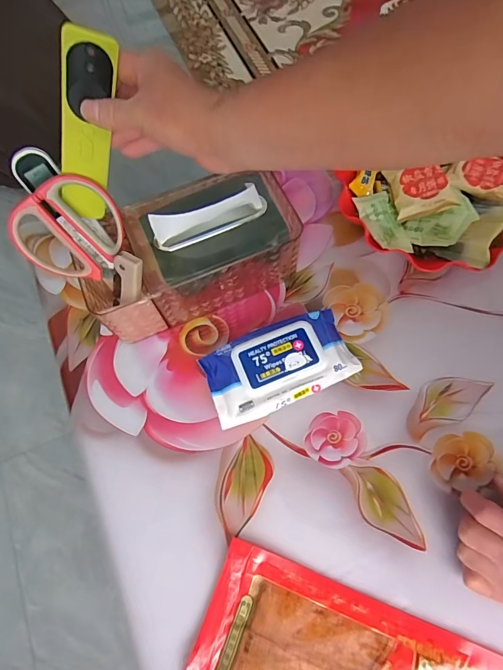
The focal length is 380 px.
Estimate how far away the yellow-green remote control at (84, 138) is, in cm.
32.6
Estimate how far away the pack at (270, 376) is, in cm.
42.6
